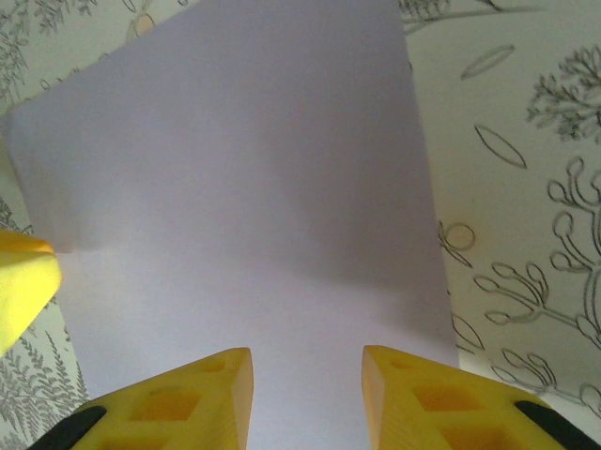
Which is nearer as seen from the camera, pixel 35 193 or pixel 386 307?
pixel 386 307

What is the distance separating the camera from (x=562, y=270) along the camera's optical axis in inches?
3.21

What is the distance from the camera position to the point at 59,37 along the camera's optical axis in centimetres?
14.2

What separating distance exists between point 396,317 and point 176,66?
0.105 meters

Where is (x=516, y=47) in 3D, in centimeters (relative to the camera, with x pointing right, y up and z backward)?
(4.5, 3.7, -7.6)

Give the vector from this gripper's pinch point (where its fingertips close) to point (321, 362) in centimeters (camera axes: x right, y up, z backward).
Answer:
(0.5, -0.9, -2.6)

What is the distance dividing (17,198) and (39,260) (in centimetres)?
6.6

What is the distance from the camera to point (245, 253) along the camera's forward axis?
4.86 inches

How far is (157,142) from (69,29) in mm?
60

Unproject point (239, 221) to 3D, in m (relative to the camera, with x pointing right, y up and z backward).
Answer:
(-0.021, 0.001, -0.121)

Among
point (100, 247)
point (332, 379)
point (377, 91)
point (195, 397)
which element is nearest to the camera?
point (195, 397)

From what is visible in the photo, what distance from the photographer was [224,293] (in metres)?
0.133

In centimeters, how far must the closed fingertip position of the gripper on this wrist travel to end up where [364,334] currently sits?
2.4

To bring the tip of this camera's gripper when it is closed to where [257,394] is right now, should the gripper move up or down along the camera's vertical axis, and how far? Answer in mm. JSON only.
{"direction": "down", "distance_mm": 28}

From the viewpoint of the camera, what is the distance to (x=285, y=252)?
11.6 cm

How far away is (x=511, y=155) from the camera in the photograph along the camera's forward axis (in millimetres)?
81

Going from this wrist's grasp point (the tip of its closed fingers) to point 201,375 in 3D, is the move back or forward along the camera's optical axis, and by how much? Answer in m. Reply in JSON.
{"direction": "back", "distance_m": 0.019}

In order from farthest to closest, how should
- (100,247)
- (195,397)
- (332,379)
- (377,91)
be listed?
(100,247) → (332,379) → (377,91) → (195,397)

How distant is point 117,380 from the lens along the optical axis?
0.182 meters

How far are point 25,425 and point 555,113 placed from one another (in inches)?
13.57

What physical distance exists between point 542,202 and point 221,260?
0.097 m

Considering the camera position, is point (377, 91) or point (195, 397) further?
point (377, 91)

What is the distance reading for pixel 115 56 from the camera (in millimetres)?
131

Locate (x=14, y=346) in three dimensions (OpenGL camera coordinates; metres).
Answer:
(-0.184, -0.078, -0.231)

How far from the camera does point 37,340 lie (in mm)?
215

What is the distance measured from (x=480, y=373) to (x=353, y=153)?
6.7 centimetres
